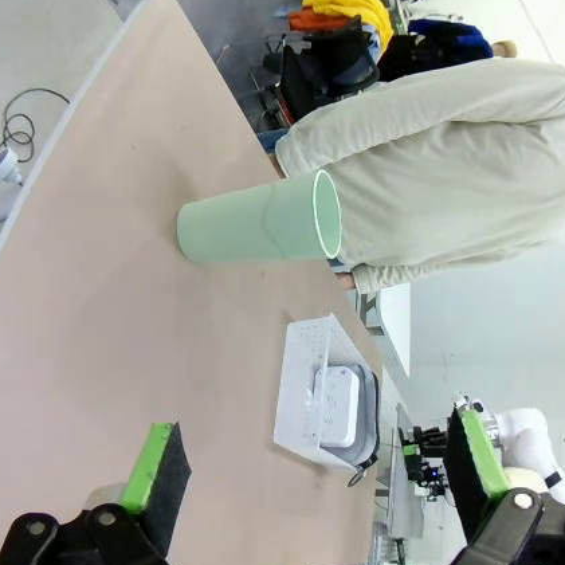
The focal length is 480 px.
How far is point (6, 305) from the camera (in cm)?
30.1
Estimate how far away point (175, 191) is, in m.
0.50
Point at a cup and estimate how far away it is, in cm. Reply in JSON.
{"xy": [259, 226], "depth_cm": 45.7}
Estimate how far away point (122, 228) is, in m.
0.42
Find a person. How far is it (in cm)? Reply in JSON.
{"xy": [454, 167], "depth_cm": 82.6}
